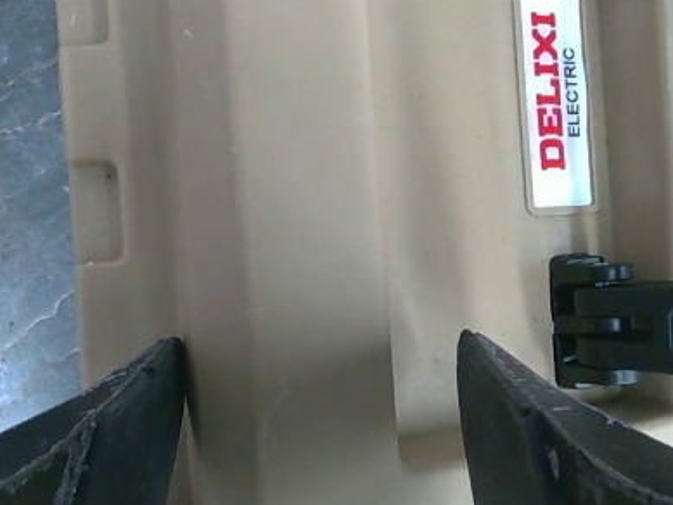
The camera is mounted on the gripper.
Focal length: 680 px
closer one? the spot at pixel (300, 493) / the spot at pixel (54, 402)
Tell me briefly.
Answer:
That's the spot at pixel (300, 493).
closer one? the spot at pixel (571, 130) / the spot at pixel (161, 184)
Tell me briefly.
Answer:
That's the spot at pixel (161, 184).
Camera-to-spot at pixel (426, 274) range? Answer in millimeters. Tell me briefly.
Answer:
Looks like 156 mm.
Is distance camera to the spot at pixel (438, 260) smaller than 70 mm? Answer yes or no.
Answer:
no
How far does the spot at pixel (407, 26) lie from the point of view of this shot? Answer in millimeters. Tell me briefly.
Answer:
It's roughly 159 mm from the lens.
